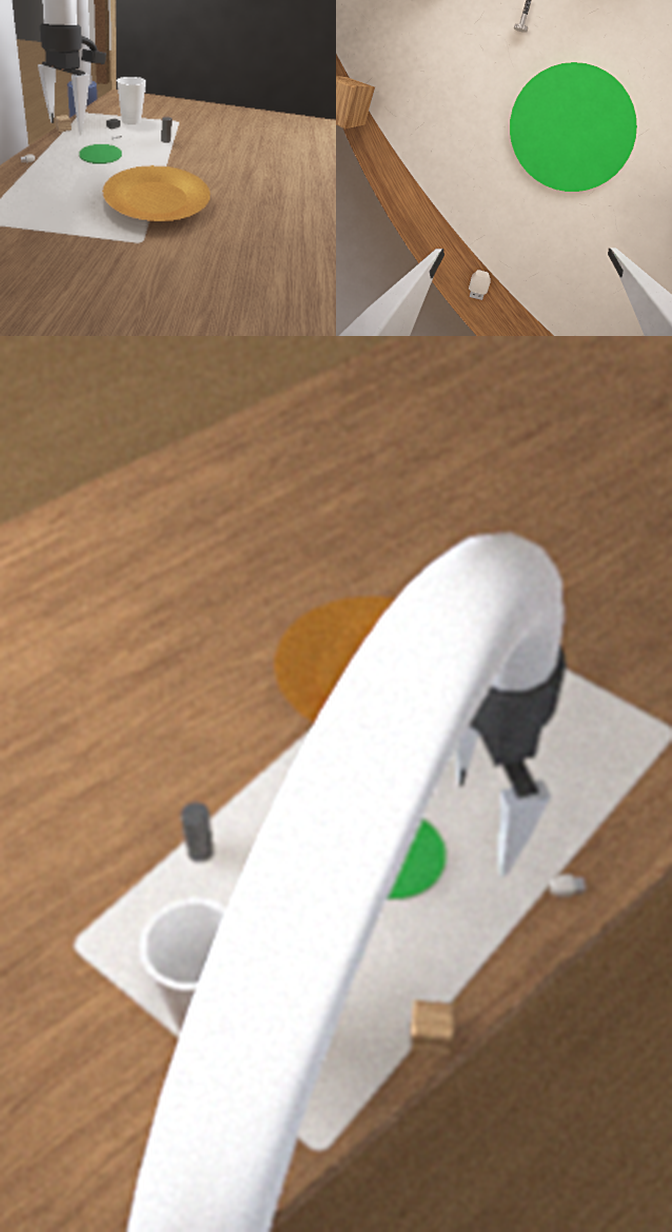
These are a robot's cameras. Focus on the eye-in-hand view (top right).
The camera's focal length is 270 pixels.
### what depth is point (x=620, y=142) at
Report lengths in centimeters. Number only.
17.8

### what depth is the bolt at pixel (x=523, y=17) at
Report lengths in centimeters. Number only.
15.8

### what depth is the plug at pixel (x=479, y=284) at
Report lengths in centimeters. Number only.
20.4

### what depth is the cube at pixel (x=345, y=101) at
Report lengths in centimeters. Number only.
15.6

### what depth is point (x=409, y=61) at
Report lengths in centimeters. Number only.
17.6

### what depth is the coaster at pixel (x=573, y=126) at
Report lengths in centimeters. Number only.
17.7

